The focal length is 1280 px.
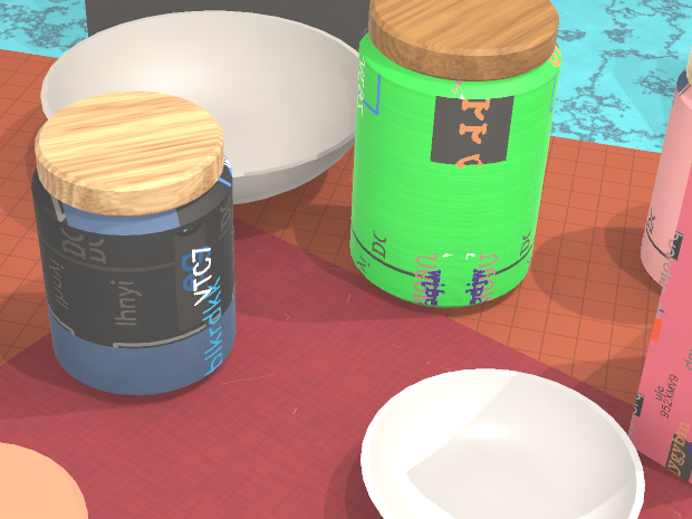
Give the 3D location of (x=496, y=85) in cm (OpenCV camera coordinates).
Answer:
(6.2, -7.2, 52.9)

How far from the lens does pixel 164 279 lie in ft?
1.656

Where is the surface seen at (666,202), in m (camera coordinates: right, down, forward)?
(0.149, -0.027, 0.593)

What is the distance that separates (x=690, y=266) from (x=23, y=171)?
37.0 cm

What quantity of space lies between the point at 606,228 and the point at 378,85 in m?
0.178

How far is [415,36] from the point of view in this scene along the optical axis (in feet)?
1.725

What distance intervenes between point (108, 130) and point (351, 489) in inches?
6.78

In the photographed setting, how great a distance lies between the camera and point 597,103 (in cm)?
196.7

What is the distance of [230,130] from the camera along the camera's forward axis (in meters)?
0.713

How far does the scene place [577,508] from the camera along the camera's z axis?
19.57 inches

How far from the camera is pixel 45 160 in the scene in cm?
49.2

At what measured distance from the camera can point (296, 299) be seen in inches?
23.70

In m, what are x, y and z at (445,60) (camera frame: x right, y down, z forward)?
(0.041, -0.081, 0.521)

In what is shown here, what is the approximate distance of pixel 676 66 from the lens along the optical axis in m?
2.072

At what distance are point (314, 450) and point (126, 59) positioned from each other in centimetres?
29.5

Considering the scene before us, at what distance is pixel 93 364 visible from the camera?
1.745ft

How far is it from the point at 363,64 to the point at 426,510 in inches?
7.58
